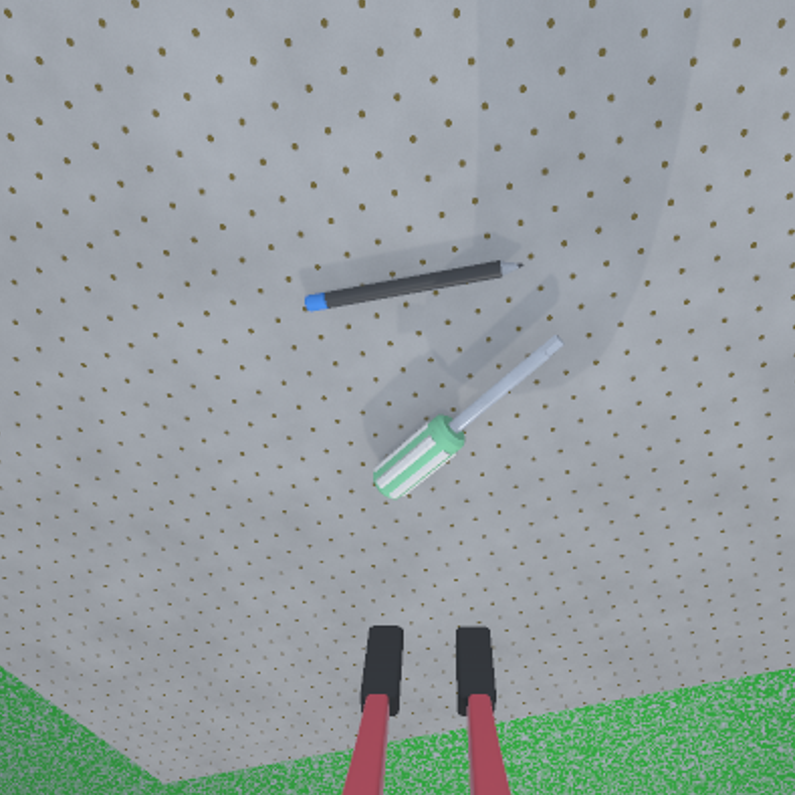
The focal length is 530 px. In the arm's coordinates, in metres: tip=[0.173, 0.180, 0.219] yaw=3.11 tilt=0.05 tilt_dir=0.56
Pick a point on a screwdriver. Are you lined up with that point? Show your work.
Screwdriver: at (446, 432)
Spot straight below the gripper: (451, 302)
Gap right in the picture ≈ 0.000 m
Gap up in the picture ≈ -0.071 m
Picture right, in the arm's axes = (cos(yaw), sin(yaw)) = (cos(3.11), sin(3.11)) = (-1.000, 0.032)
Picture up, in the arm's axes = (-sin(yaw), cos(yaw)) = (-0.032, -1.000)
Move = gap right · picture right + gap up · picture up = 0.000 · (-1.000, 0.032) + (-0.071) · (-0.032, -1.000) = (0.002, 0.071) m
New position = tip + move = (0.173, 0.180) + (0.002, 0.071) = (0.175, 0.251) m
Length of the move = √(0.002² + 0.071²) = 0.071 m
Lined up (within 0.02 m)? 0.071 ≥ 0.02, so no
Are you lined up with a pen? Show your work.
Pen: at (410, 285)
Spot straight below the gripper: (451, 302)
Gap right in the picture ≈ -0.022 m
Gap up in the picture ≈ 0.011 m
Picture right, in the arm's axes = (cos(yaw), sin(yaw)) = (cos(3.11), sin(3.11)) = (-1.000, 0.032)
Picture up, in the arm's axes = (-sin(yaw), cos(yaw)) = (-0.032, -1.000)
Move = gap right · picture right + gap up · picture up = -0.022 · (-1.000, 0.032) + 0.011 · (-0.032, -1.000) = (0.022, -0.012) m
New position = tip + move = (0.173, 0.180) + (0.022, -0.012) = (0.195, 0.168) m
Length of the move = √(0.022² + (-0.012)²) = 0.025 m
Lined up (within 0.02 m)? 0.025 ≥ 0.02, so no
